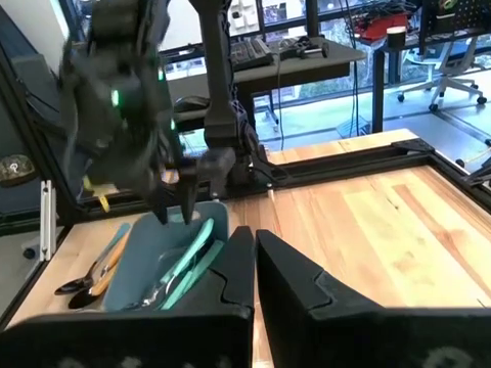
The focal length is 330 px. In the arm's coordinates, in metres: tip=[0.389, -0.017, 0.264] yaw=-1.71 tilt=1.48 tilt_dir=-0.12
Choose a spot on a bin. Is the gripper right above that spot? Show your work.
Bin: pixel (136, 255)
Where the gripper would land: below the image
Error right in the image ~ -0.181 m
Error up in the image ~ 0.286 m
Image right, in the arm's axes = (cos(yaw), sin(yaw)) = (cos(-1.71), sin(-1.71)) = (-0.139, -0.990)
Image up, in the arm's axes = (-sin(yaw), cos(yaw)) = (0.990, -0.139)
Move = error right * image right + error up * image up = -0.181 * (-0.139, -0.990) + 0.286 * (0.990, -0.139) = (0.308, 0.139) m
Goal = tip + move = (0.389, -0.017) + (0.308, 0.139) = (0.697, 0.122) m
Length of the move = sqrt(0.308**2 + 0.139**2) = 0.338 m
Lined up (within 0.02 m)? 0.338 >= 0.02, so no
